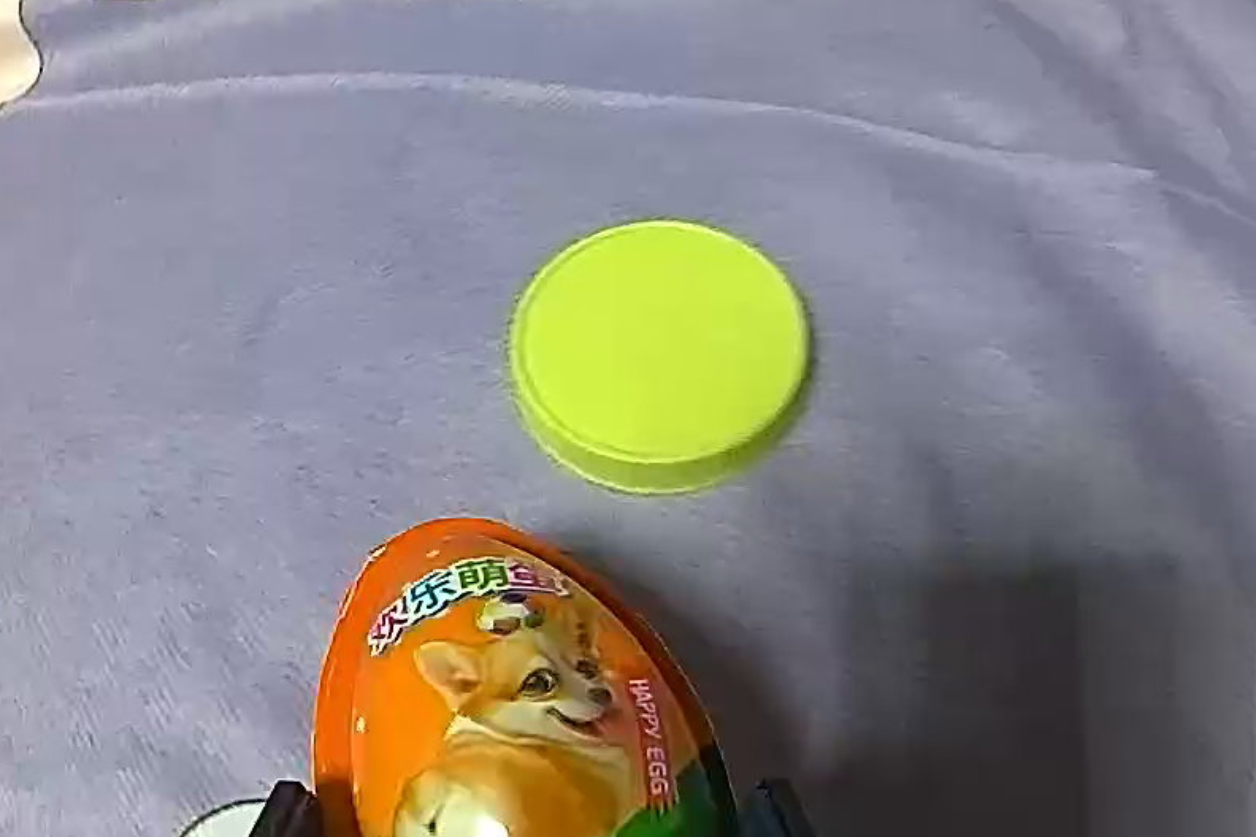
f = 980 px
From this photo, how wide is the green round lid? 5.5 centimetres.
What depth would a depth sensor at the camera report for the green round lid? 17.5 centimetres.
